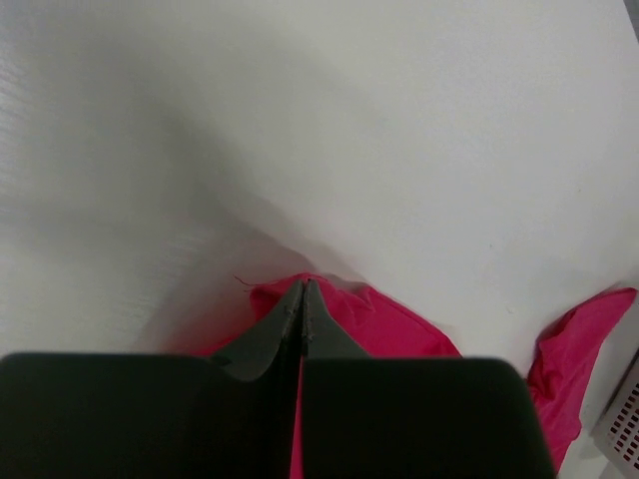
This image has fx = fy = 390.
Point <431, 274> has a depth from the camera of 241 millimeters.
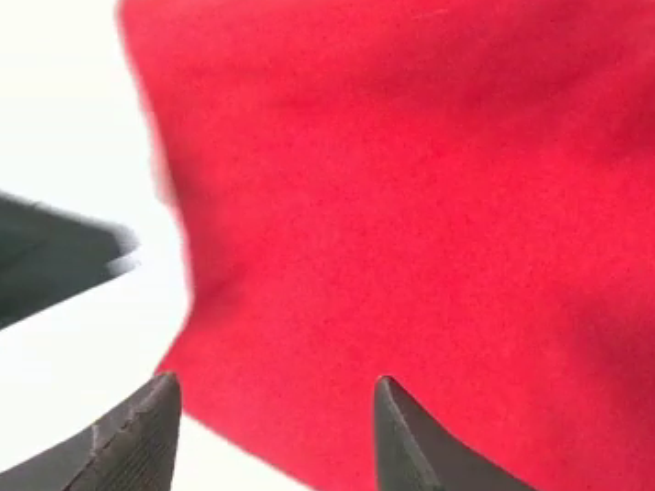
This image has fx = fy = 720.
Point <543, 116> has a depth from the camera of 227 millimeters.
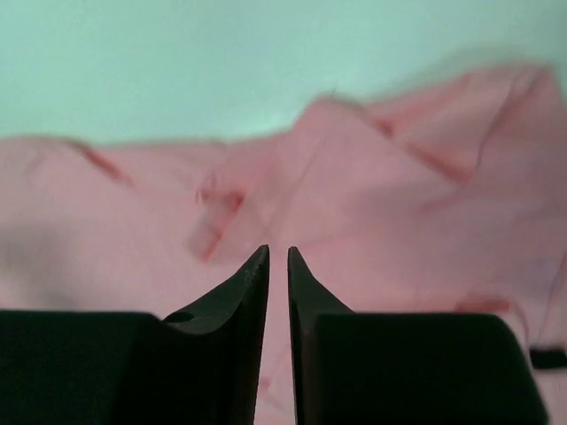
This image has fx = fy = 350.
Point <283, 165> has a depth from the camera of 236 millimeters.
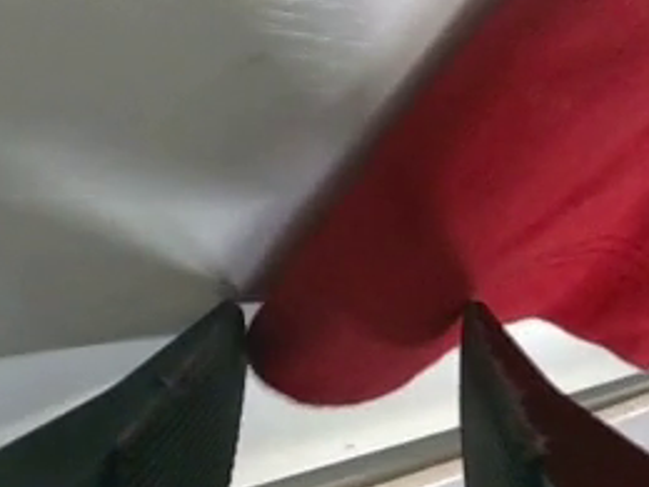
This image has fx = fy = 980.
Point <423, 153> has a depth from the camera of 129 millimeters.
